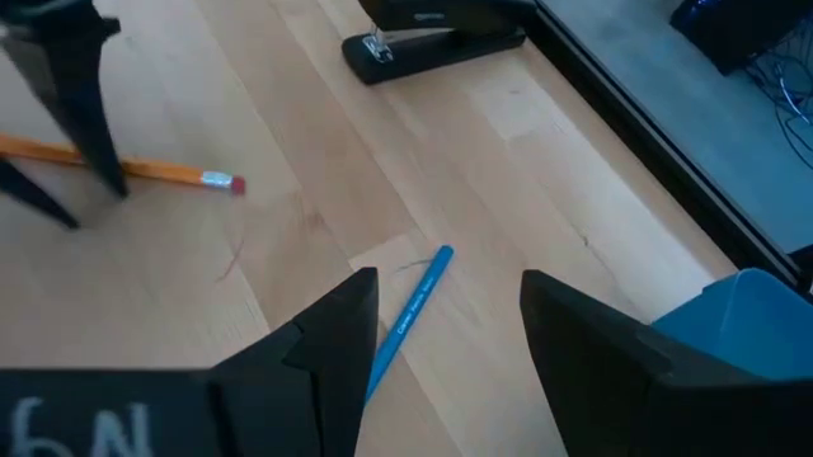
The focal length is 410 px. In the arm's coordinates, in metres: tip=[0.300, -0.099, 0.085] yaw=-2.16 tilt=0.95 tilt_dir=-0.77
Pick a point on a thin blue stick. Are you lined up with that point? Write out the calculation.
Thin blue stick: at (388, 349)
Going straight down, the gripper lands at: (382, 373)
Error right in the picture ≈ 0.002 m
Error up in the picture ≈ 0.011 m
Picture right, in the arm's axes = (cos(yaw), sin(yaw)) = (cos(-2.16), sin(-2.16)) = (-0.556, -0.831)
Picture up, in the arm's axes = (-sin(yaw), cos(yaw)) = (0.831, -0.556)
Move = error right · picture right + error up · picture up = 0.002 · (-0.556, -0.831) + 0.011 · (0.831, -0.556) = (0.008, -0.008) m
New position = tip + move = (0.300, -0.099) + (0.008, -0.008) = (0.308, -0.107) m
Length of the move = √(0.008² + (-0.008)²) = 0.011 m
Lined up (within 0.02 m)? 0.011 < 0.02, so yes
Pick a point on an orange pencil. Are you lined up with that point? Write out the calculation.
Orange pencil: at (15, 147)
Going straight down, the gripper lands at: (382, 373)
Error right in the picture ≈ -0.178 m
Error up in the picture ≈ 0.090 m
Picture right, in the arm's axes = (cos(yaw), sin(yaw)) = (cos(-2.16), sin(-2.16)) = (-0.556, -0.831)
Picture up, in the arm's axes = (-sin(yaw), cos(yaw)) = (0.831, -0.556)
Move = error right · picture right + error up · picture up = -0.178 · (-0.556, -0.831) + 0.090 · (0.831, -0.556) = (0.174, 0.098) m
New position = tip + move = (0.300, -0.099) + (0.174, 0.098) = (0.474, -0.001) m
Length of the move = √(0.174² + 0.098²) = 0.200 m
Lined up (within 0.02 m)? 0.200 ≥ 0.02, so no
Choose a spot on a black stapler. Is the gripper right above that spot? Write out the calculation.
Black stapler: at (466, 36)
Going straight down, the gripper lands at: (382, 373)
Error right in the picture ≈ 0.052 m
Error up in the picture ≈ 0.243 m
Picture right, in the arm's axes = (cos(yaw), sin(yaw)) = (cos(-2.16), sin(-2.16)) = (-0.556, -0.831)
Picture up, in the arm's axes = (-sin(yaw), cos(yaw)) = (0.831, -0.556)
Move = error right · picture right + error up · picture up = 0.052 · (-0.556, -0.831) + 0.243 · (0.831, -0.556) = (0.173, -0.178) m
New position = tip + move = (0.300, -0.099) + (0.173, -0.178) = (0.473, -0.277) m
Length of the move = √(0.173² + (-0.178)²) = 0.248 m
Lined up (within 0.02 m)? 0.248 ≥ 0.02, so no
